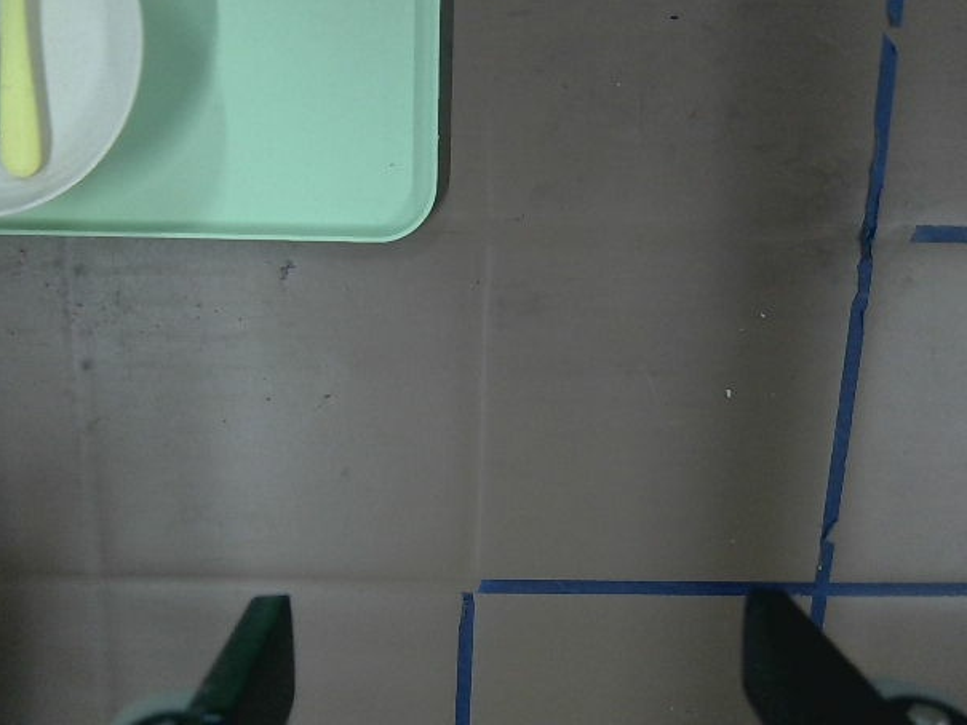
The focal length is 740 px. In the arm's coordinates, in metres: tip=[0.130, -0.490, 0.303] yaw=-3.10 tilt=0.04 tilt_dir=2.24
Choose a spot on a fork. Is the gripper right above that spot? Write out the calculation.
Fork: pixel (15, 72)
Where the gripper would land: (471, 371)
Error right in the picture: about -0.254 m
Error up in the picture: about 0.181 m
Picture right, in the arm's axes = (cos(yaw), sin(yaw)) = (cos(-3.10), sin(-3.10)) = (-0.999, -0.042)
Picture up, in the arm's axes = (-sin(yaw), cos(yaw)) = (0.042, -0.999)
Move = error right * picture right + error up * picture up = -0.254 * (-0.999, -0.042) + 0.181 * (0.042, -0.999) = (0.261, -0.170) m
New position = tip + move = (0.130, -0.490) + (0.261, -0.170) = (0.391, -0.660) m
Length of the move = sqrt(0.261^2 + (-0.170)^2) = 0.311 m
Lined up (within 0.02 m)? 0.311 >= 0.02, so no
